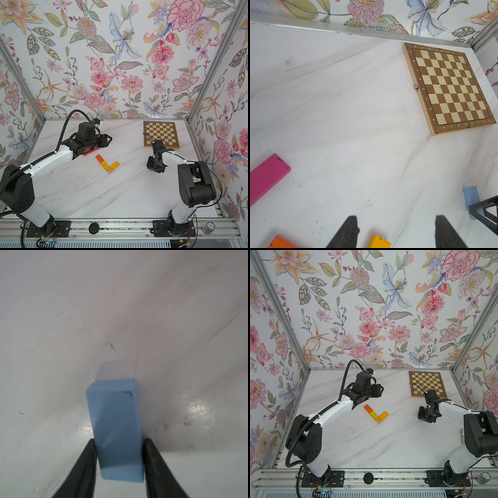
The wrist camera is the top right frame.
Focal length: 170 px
more distant of point (383, 235) / point (411, 77):
Point (411, 77)
more distant of point (342, 92) / point (449, 36):
Point (449, 36)
more distant of point (466, 20) / point (406, 168):
Point (466, 20)
viewer distance to point (395, 93):
38.0 cm
3D distance between point (395, 93) and point (411, 77):
7.3 cm
